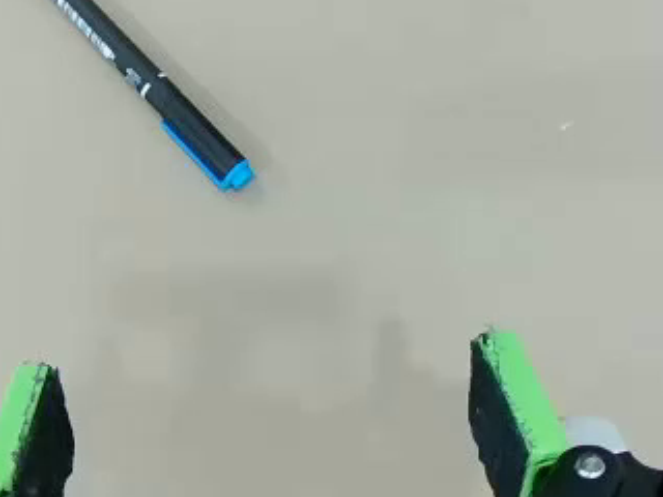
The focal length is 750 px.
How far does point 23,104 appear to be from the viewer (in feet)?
0.830

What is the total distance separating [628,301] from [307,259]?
0.366ft

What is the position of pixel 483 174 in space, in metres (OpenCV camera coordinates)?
(0.051, -0.024, 0.247)

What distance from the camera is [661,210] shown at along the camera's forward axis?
24.5 cm

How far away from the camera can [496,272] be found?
0.247m

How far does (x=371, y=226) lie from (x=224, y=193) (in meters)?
0.051

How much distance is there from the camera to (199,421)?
251 mm

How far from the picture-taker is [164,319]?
251mm

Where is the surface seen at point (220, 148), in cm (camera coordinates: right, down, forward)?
(-3.6, -3.3, 24.2)

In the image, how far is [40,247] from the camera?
0.830 ft

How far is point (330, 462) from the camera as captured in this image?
24.9 centimetres

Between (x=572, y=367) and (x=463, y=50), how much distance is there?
0.373 feet

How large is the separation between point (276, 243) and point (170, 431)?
75mm

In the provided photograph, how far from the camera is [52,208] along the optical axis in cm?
25.3

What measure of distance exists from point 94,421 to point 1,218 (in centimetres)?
8.1

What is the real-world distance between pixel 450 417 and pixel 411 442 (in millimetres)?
15

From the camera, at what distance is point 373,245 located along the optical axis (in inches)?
9.79

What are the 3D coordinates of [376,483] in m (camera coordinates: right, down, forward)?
(0.016, 0.080, 0.249)
